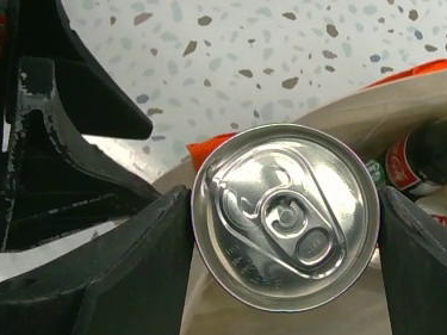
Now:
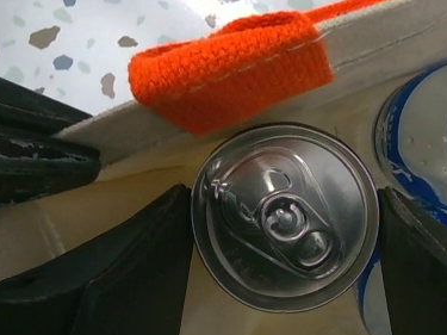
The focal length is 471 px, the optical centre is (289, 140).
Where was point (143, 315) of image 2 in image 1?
on the gripper
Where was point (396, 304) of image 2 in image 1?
on the gripper
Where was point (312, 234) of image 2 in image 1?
moved
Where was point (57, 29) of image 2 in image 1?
hidden
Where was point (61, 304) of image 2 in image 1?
on the gripper
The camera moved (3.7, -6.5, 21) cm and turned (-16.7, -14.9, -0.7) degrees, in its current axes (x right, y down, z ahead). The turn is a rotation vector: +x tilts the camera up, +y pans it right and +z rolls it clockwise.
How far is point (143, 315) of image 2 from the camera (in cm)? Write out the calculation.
Same point in image 1: it moves with the camera, so can't triangulate
Depth by eye ≈ 9.8 cm
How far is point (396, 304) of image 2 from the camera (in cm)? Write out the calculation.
Same point in image 1: it moves with the camera, so can't triangulate
Depth by eye ≈ 12.5 cm
